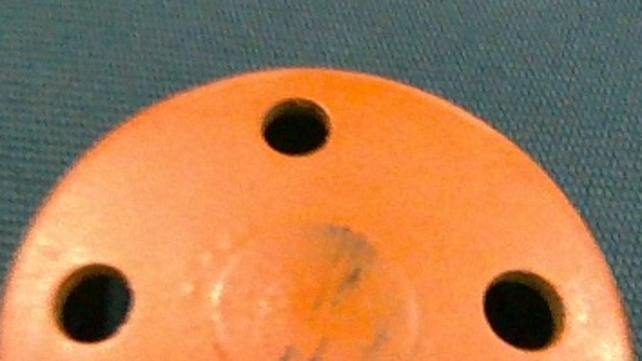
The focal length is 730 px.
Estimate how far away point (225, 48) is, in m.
0.169
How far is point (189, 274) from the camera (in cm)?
6.6
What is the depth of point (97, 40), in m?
0.170
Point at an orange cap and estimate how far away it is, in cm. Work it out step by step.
Position in the image: (318, 320)
Opposite edges: (0, 316), (624, 316)
Span in the image = 624 - 0 = 624 px
True span: about 5.9 cm
Distance from the camera = focal length * true span / span in the image = 730 * 5.9 / 624 = 6.9 cm
